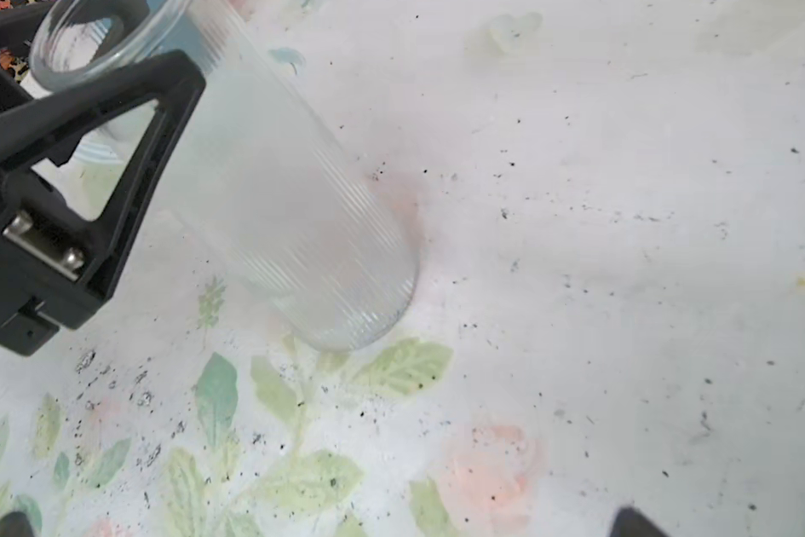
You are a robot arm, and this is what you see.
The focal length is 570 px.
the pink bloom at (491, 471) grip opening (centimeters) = 4.1
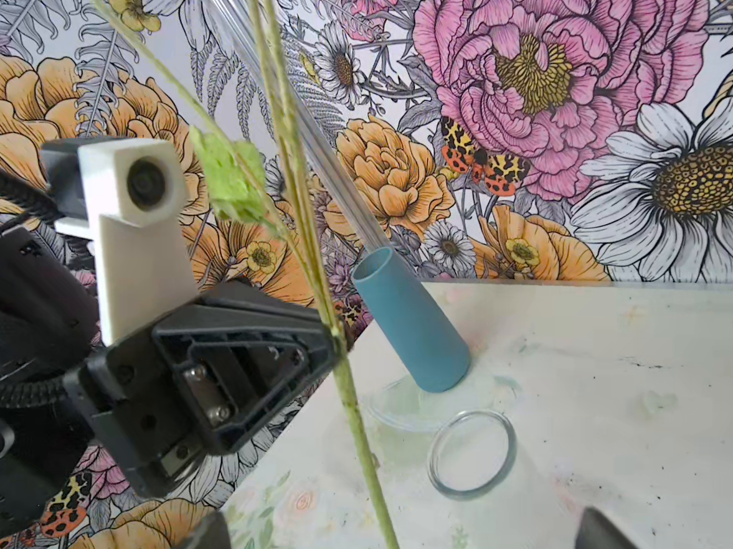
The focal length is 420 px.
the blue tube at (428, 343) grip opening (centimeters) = 8.4
